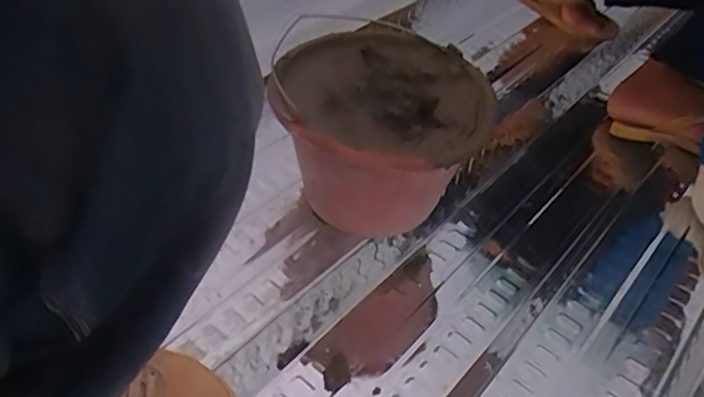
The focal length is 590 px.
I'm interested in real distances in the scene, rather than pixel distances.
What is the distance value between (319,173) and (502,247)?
0.915 ft

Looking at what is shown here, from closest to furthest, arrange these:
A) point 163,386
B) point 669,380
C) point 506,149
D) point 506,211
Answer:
1. point 163,386
2. point 669,380
3. point 506,211
4. point 506,149

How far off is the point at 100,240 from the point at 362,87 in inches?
18.50

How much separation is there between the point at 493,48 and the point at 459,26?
0.359ft

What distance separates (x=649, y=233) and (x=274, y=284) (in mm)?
503

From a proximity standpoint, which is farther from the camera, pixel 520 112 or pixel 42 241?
pixel 520 112

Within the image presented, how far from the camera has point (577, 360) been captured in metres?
0.596

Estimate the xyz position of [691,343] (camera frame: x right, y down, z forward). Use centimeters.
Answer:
(36.4, 15.5, 63.8)

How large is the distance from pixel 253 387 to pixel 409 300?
208 mm

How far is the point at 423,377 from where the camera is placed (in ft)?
2.036

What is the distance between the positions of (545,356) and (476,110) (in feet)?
0.859

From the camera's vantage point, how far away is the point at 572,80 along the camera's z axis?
3.381 ft

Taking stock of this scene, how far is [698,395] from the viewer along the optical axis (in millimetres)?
622

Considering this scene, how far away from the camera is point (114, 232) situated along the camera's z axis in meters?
0.235

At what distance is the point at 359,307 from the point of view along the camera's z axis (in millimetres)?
686

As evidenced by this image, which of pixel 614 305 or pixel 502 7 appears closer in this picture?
pixel 614 305

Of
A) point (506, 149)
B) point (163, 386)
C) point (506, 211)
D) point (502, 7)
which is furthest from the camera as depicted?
point (502, 7)

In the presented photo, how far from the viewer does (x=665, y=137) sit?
0.837m

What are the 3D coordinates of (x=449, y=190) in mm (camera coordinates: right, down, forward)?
(132, -11, 801)

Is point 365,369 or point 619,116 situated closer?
point 365,369

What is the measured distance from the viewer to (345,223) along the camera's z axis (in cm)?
68.5

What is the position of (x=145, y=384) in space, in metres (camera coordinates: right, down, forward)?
(-0.172, 0.154, 0.494)

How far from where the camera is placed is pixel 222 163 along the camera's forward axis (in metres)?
0.245
